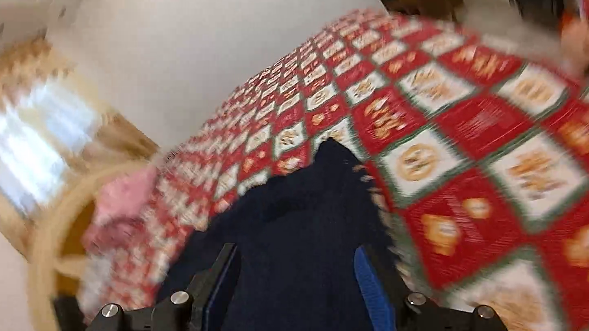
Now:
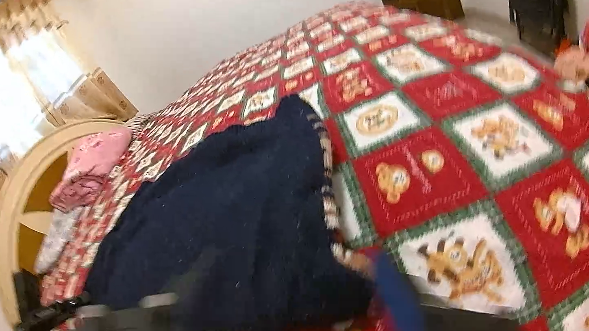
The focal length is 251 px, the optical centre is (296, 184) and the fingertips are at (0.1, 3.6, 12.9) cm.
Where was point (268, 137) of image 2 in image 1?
[314, 192]
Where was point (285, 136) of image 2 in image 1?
[331, 191]
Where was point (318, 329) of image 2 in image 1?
out of view
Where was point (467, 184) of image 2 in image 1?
[510, 230]
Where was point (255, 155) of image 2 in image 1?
[305, 212]
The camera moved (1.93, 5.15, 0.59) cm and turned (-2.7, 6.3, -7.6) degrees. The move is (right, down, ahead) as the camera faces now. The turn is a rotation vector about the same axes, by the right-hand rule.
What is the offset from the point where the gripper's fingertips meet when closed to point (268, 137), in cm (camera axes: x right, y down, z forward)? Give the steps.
Same point in image 1: (314, 192)
Lens distortion: small
Without the rotation = (314, 192) rotated by (2.7, -6.3, 7.6) degrees = (286, 181)
Disparity in y = 181 - 137 = 44 px
Pixels from centre = 181 - 184 = -3 px
Depth = (focal length * move down - pixels from centre * move ahead) / disparity = (251 * 5.15 - (-3) * 0.59) / 44 = (1292.65 - (-1.77)) / 44 = 1294.42 / 44 = 29.4 cm
Right of the camera = (x - centre x) * depth / focal length = (268 - 296) * 29.4 / 251 = -3.3 cm
Down from the camera = (y - centre y) * depth / focal length = (137 - 184) * 29.4 / 251 = -5.5 cm
From the fingertips = (right, down, depth) - fingertips = (-3.3, -5.5, 29.4) - (0.1, 3.6, 12.9) = (-3.4, -9.1, 16.5) cm
Between the fingers? no
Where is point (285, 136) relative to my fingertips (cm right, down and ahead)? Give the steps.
Same point in image 1: (331, 191)
Lens distortion: small
Without the rotation = (331, 191) rotated by (2.7, -6.3, 7.6) degrees = (303, 182)
Disparity in y = 182 - 136 = 46 px
Pixels from centre = 182 - 184 = -2 px
Depth = (focal length * move down - pixels from centre * move ahead) / disparity = (251 * 5.15 - (-2) * 0.59) / 46 = (1292.65 - (-1.18)) / 46 = 1293.83 / 46 = 28.1 cm
Right of the camera = (x - centre x) * depth / focal length = (285 - 296) * 28.1 / 251 = -1.2 cm
Down from the camera = (y - centre y) * depth / focal length = (136 - 184) * 28.1 / 251 = -5.4 cm
From the fingertips = (right, down, depth) - fingertips = (-1.2, -5.4, 28.1) - (0.1, 3.6, 12.9) = (-1.3, -9.0, 15.2) cm
Between the fingers? no
